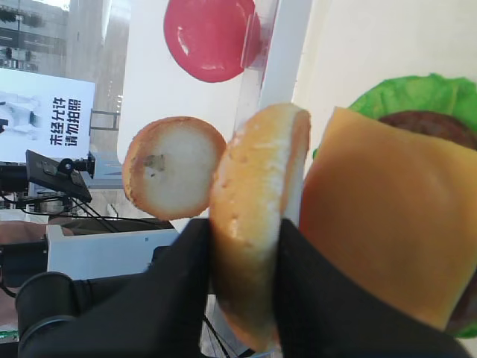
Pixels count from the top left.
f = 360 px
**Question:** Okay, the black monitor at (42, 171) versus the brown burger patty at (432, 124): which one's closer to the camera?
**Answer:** the brown burger patty

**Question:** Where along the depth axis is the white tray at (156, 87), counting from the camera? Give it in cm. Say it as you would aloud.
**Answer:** fifty-three centimetres

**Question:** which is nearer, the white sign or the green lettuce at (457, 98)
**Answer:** the green lettuce

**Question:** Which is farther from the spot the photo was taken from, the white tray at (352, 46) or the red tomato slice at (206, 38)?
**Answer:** the red tomato slice

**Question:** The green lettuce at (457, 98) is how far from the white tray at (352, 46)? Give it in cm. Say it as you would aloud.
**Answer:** nine centimetres

